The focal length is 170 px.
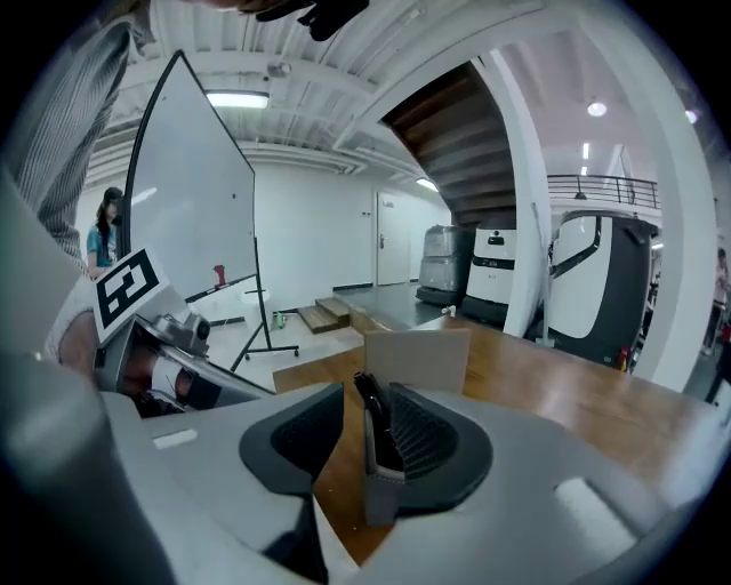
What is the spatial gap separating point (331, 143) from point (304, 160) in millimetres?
519

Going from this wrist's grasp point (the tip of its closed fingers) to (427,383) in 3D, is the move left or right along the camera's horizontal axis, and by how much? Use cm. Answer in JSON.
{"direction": "right", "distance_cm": 5.4}

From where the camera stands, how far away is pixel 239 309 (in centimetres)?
224.4

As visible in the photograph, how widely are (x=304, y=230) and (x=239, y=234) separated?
1.810 m

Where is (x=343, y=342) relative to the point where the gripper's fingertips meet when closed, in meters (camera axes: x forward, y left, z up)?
(1.780, 0.249, -0.483)

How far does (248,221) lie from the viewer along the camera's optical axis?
1.065 meters

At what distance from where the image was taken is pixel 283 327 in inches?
86.71

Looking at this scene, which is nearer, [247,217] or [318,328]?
[247,217]

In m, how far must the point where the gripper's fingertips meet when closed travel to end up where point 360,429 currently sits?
0.148

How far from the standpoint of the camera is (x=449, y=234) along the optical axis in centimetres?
193.0

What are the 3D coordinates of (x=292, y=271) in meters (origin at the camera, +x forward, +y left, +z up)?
(2.621, 1.166, 0.367)

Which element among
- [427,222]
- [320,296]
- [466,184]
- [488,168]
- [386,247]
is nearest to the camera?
[488,168]

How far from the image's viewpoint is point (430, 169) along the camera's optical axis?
1966 millimetres

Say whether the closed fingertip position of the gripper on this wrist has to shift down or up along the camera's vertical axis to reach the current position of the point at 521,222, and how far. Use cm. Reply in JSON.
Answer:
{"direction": "up", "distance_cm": 46.6}

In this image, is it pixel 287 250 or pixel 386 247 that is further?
pixel 386 247

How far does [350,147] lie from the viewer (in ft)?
6.751

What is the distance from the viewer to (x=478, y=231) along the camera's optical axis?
1.528m

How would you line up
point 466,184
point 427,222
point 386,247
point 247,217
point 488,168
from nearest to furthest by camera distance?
1. point 247,217
2. point 488,168
3. point 466,184
4. point 386,247
5. point 427,222

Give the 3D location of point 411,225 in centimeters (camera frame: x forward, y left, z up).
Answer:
(368.2, -103.1, 155.3)

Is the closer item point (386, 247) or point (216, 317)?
point (216, 317)

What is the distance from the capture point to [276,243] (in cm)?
241.5

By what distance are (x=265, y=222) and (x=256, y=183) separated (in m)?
0.622

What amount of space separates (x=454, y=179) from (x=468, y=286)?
1.481 metres

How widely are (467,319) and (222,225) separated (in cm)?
215.6

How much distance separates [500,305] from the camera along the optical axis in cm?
141.4

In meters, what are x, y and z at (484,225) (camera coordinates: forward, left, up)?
(1.456, -1.181, 0.684)

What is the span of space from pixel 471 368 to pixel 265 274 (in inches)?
108.85
